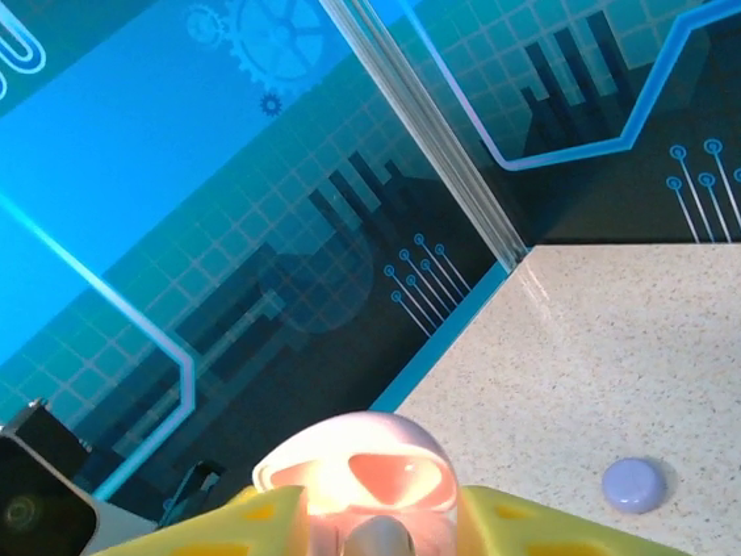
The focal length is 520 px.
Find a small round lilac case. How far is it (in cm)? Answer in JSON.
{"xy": [635, 484], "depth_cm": 42.9}
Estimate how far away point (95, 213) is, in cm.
62.4
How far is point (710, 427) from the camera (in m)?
0.45
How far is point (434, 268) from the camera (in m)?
0.86
